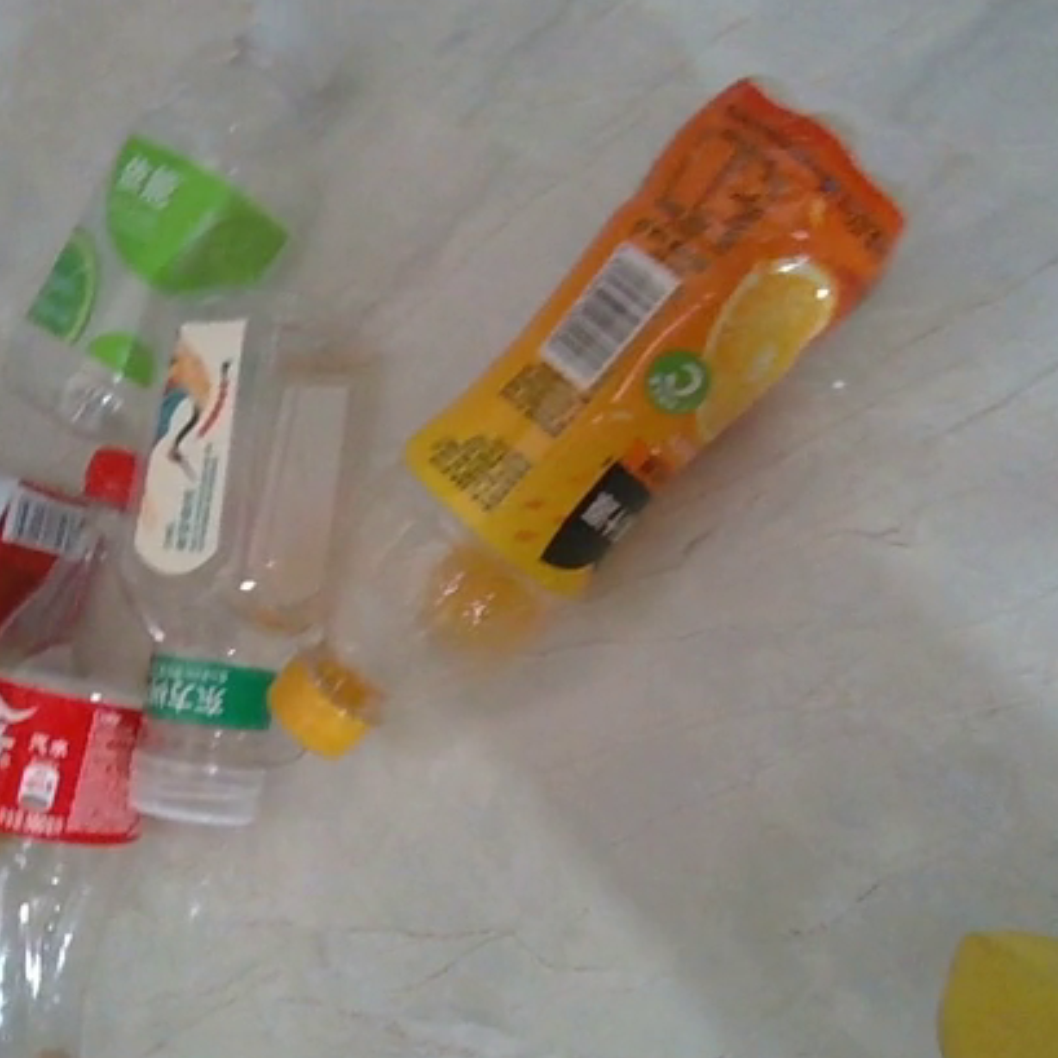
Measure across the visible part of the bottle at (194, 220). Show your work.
Actual size ≈ 6.2 cm
Edge pixels: (113, 169), (274, 271)
Size in pixels = sqrt((274 - 113)^2 + (271 - 169)^2) = 191 px
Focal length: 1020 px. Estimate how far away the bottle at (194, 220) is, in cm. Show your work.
Distance = focal length * actual size / size in pixels = 1020 * 6.2 / 191 = 33.1 cm
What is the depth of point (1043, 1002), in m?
0.079
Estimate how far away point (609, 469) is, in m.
0.249
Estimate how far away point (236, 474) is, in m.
0.292
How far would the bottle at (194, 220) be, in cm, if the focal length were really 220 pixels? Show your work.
Distance = focal length * actual size / size in pixels = 220 * 6.2 / 191 = 7.1 cm
